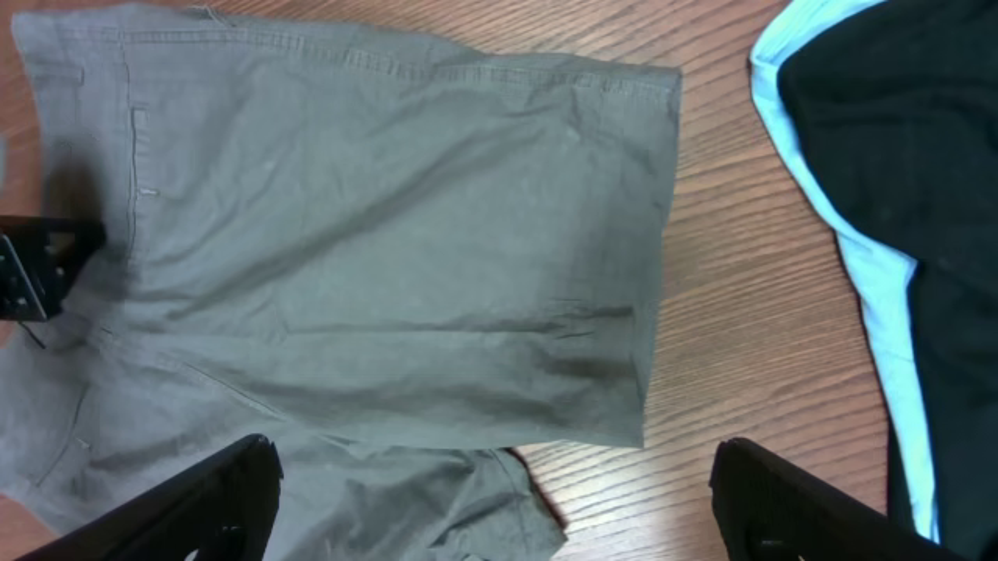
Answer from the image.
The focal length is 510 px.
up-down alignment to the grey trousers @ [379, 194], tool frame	Down: 3.1 centimetres.
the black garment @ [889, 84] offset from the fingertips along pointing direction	25.5 centimetres.
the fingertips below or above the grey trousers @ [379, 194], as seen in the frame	Below.
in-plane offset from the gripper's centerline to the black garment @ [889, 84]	Right: 23.8 centimetres and up: 5.2 centimetres.
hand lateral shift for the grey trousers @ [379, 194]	Left: 9.0 centimetres.
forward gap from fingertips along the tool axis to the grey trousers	30.6 centimetres.
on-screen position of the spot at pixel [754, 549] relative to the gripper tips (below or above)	Below.
